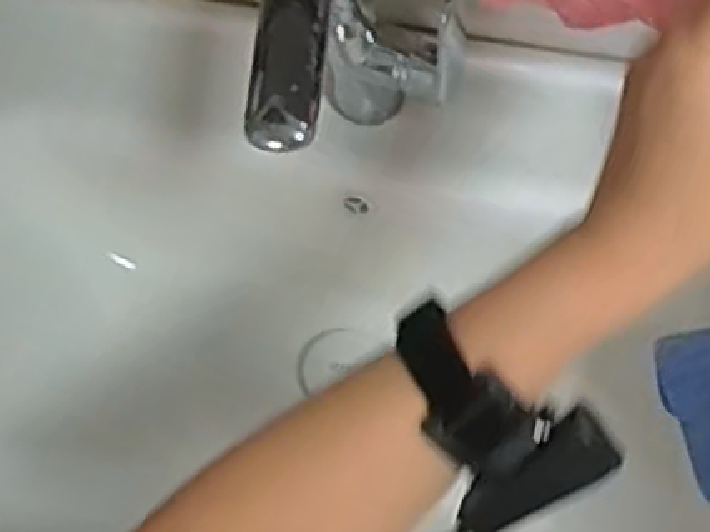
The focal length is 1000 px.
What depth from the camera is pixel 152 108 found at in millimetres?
828

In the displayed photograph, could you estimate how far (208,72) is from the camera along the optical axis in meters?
0.820

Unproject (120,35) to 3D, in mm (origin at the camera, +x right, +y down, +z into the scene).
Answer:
(-176, -179, 863)

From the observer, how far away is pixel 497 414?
1.200 ft

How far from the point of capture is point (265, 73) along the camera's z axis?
0.561m

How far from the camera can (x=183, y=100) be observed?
2.681 ft

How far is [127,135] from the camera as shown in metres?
0.827

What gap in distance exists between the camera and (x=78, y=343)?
87.4 cm

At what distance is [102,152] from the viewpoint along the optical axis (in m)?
0.825

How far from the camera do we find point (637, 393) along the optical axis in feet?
2.355
